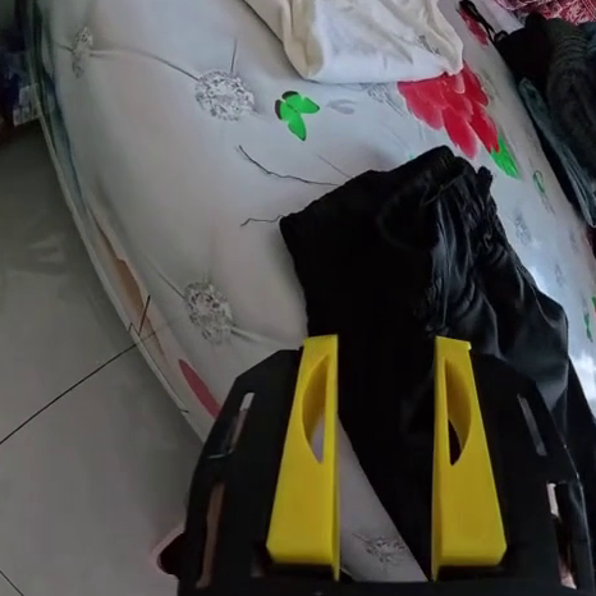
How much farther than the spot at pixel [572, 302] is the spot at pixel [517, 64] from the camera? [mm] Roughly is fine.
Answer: 68 mm
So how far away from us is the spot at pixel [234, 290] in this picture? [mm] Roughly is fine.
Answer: 167 mm
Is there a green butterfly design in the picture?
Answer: Yes, there is one.
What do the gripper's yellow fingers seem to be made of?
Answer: They seem to be made of plastic.
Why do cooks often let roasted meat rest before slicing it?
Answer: Resting helps the meat hold on to its juices when it is cut.
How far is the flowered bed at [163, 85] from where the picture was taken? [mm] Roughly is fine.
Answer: 164 mm
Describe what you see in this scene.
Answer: A gripper with two yellow fingers reaches over a pale bed surface decorated with flowers and a butterfly. A dark garment lies in front of it, with a white garment and more dark fabric farther back. A grey tiled floor is visible on the left.
